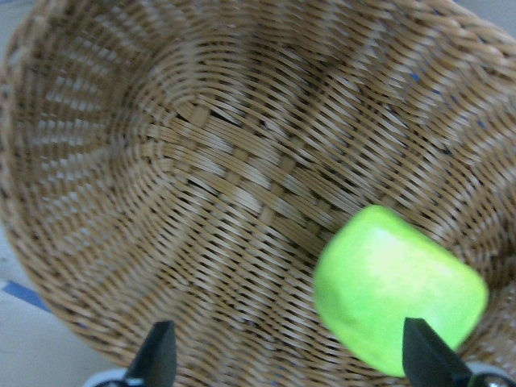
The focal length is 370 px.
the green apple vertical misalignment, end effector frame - 0.017 metres up.
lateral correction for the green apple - Right.
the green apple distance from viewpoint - 0.183 metres.
